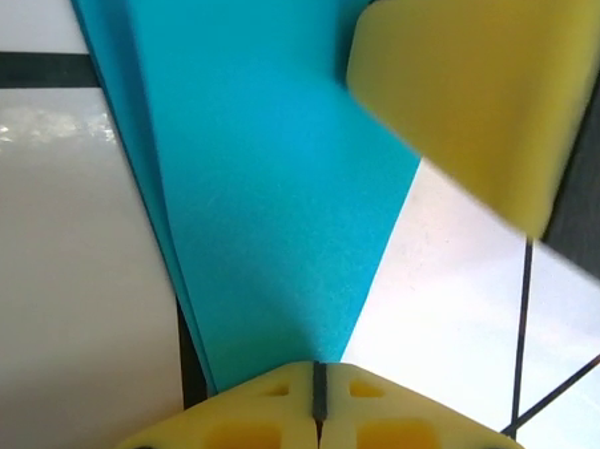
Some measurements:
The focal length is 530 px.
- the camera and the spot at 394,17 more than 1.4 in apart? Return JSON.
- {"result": true}
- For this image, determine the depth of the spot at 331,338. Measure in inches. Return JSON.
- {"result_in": 3.8}
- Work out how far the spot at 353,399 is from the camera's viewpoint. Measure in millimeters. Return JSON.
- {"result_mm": 79}
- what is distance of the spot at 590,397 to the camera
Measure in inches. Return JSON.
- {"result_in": 7.6}
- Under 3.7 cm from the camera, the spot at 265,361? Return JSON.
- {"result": false}
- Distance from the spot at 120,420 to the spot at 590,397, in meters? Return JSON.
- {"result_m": 0.180}
